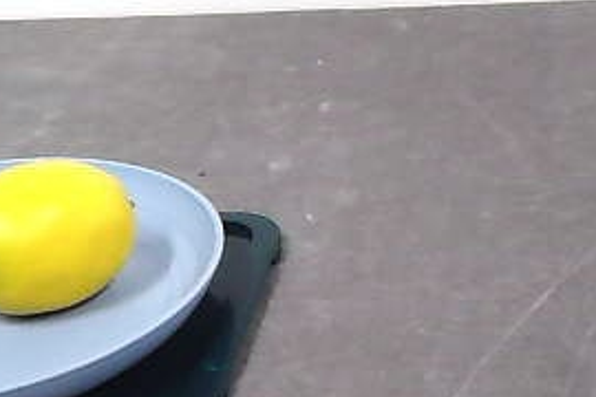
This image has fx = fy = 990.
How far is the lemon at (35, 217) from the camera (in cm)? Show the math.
True size: about 5.7 cm
Edge pixels: (35, 162), (35, 312)
Apparent size = 312 - 162 = 150 px
Depth = focal length * true size / apparent size = 990 * 5.7 / 150 = 37.6 cm
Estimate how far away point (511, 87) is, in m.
0.585
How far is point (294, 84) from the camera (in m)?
0.619
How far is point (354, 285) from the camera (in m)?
0.412
